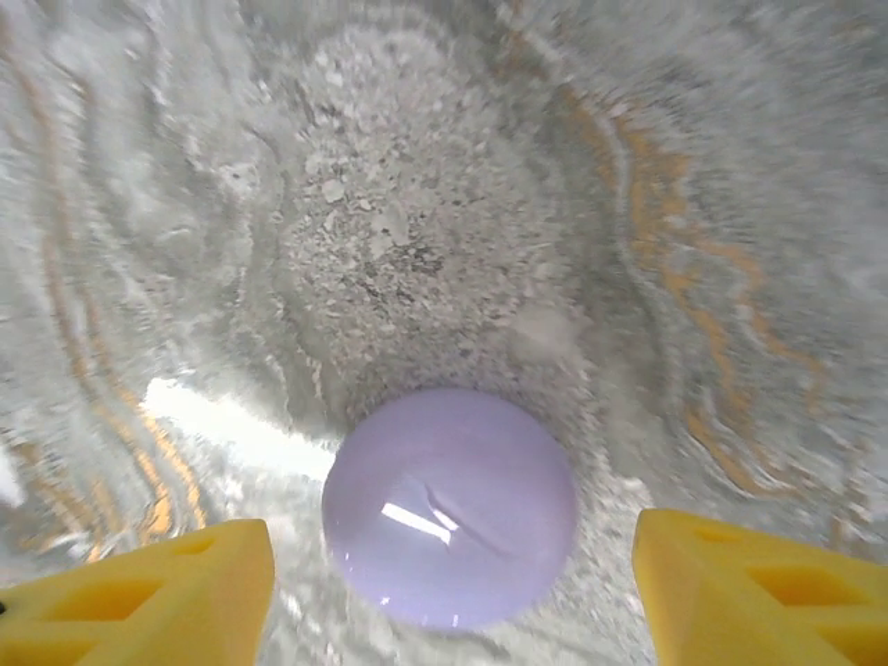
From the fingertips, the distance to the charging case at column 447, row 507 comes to 0.5cm.
